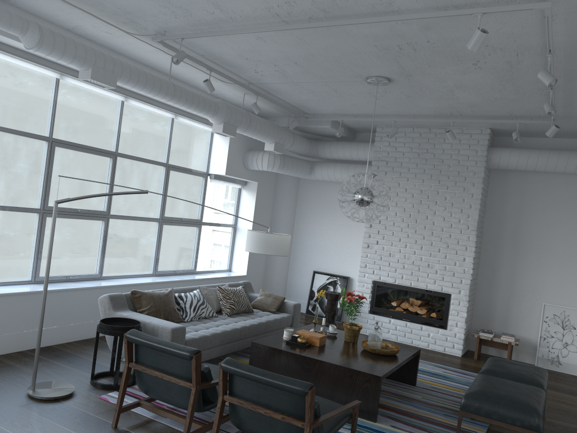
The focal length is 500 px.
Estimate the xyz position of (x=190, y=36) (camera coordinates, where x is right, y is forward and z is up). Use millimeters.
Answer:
(-888, 4515, 1622)

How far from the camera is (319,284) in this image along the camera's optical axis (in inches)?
340

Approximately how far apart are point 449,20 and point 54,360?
4578 millimetres

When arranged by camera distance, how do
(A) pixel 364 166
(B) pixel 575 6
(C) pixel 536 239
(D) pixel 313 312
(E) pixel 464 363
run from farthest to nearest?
(D) pixel 313 312
(A) pixel 364 166
(C) pixel 536 239
(E) pixel 464 363
(B) pixel 575 6

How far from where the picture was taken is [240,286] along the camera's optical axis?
6.36 metres

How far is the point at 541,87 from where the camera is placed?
16.3 ft

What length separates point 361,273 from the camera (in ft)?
25.4

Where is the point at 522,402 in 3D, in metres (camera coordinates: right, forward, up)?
(1.77, 3.78, -1.41)

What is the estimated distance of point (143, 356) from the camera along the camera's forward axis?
356 cm

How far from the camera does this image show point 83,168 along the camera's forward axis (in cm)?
2146

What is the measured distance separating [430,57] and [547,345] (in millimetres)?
4649

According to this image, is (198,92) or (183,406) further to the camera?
(198,92)

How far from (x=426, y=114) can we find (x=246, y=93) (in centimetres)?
243

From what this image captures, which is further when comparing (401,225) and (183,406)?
(401,225)

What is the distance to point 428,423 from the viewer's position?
433 centimetres

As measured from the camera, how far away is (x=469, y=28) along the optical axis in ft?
12.4

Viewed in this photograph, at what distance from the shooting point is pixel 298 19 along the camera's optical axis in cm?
402

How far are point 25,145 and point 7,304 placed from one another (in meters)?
15.7

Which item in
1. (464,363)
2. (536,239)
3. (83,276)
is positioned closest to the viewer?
(83,276)

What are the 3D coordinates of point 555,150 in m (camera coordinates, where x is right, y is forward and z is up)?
(3.59, 6.72, 0.88)

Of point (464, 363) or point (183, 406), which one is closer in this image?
point (183, 406)

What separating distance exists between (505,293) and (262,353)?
426 cm

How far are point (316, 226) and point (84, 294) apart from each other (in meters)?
4.33
